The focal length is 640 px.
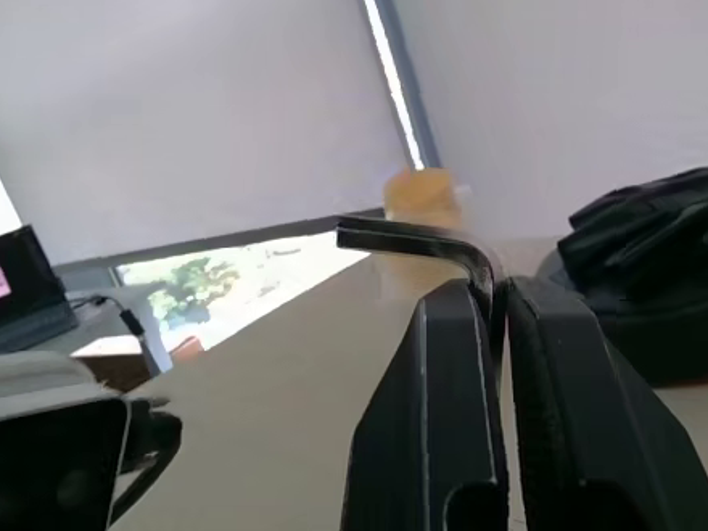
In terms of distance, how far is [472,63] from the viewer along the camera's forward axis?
2.927ft

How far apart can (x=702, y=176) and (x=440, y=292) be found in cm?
38.8

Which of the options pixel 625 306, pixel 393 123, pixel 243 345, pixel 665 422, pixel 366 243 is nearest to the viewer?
pixel 665 422

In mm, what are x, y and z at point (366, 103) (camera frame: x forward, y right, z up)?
(1052, 21, 267)

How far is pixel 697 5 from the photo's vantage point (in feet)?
2.232

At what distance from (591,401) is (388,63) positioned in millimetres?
984

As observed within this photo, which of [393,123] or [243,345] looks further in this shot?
[393,123]

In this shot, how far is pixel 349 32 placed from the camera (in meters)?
1.025

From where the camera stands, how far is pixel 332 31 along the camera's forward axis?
1.043 m

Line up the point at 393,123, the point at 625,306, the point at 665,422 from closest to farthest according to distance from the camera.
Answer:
the point at 665,422
the point at 625,306
the point at 393,123

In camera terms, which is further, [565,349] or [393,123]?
[393,123]

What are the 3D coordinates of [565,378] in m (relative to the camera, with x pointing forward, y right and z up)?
(0.067, 0.023, -0.012)

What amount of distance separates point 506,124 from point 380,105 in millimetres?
235

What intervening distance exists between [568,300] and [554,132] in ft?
2.677

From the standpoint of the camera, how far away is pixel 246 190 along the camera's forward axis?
1.259 meters

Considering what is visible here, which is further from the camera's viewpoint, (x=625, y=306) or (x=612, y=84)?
(x=612, y=84)

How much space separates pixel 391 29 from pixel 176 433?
0.885m

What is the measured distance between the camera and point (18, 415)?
0.130m

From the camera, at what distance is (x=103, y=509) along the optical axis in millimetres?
150

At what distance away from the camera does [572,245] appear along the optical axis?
407mm

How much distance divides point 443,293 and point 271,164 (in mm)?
1148

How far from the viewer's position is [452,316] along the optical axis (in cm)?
7.6

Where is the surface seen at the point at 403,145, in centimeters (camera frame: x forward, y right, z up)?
(103.1, 8.1, 19.4)
